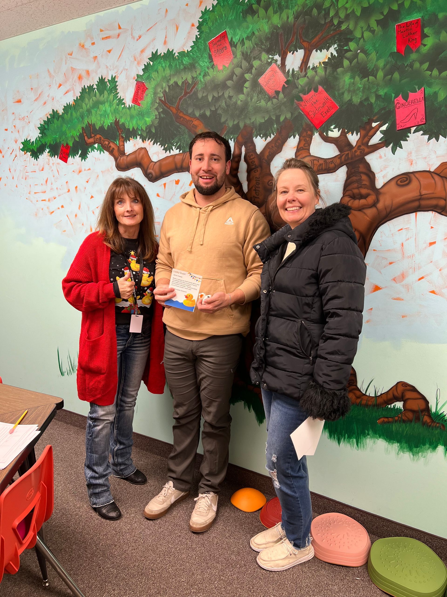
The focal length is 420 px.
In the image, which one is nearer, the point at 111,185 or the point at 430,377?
the point at 430,377

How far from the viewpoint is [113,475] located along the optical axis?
102 inches

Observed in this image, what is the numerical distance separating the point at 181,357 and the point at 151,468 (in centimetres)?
97

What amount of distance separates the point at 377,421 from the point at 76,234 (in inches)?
94.9

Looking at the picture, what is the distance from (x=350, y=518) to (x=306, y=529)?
36cm

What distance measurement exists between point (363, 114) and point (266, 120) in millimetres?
504

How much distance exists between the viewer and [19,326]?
3.59m

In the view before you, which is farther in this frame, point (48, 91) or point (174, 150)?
point (48, 91)

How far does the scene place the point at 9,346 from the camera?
3.69 metres

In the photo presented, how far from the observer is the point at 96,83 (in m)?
2.86

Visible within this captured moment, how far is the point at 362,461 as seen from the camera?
2.12 m

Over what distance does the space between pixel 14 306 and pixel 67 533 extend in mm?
2138

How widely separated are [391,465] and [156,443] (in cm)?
152

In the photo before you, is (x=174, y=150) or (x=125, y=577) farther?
(x=174, y=150)

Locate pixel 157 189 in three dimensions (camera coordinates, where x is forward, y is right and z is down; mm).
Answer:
(2680, -423, -702)

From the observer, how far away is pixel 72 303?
221 cm

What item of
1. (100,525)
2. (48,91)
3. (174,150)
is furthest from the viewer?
(48,91)

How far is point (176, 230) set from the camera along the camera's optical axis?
222 centimetres

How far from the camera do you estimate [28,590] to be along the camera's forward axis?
5.77 ft

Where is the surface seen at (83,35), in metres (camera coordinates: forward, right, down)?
(2.88, -0.96, -1.81)

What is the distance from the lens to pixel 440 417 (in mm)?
1914

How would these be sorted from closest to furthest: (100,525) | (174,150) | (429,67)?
(429,67) < (100,525) < (174,150)

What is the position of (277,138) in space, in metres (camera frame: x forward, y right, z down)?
(2.19, 0.29, -0.84)
